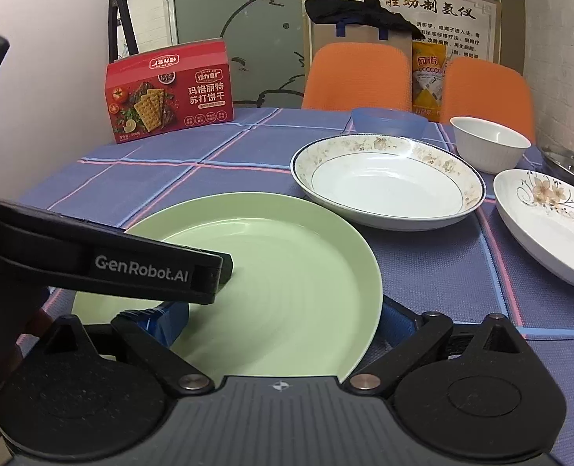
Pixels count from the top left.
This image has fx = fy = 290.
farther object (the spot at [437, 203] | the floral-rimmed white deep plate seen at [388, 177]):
the floral-rimmed white deep plate seen at [388, 177]
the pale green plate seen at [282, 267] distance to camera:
16.0 cm
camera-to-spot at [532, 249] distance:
15.0 cm
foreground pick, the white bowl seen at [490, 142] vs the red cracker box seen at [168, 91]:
the white bowl
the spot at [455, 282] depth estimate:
16.4 cm
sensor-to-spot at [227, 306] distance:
14.2 cm
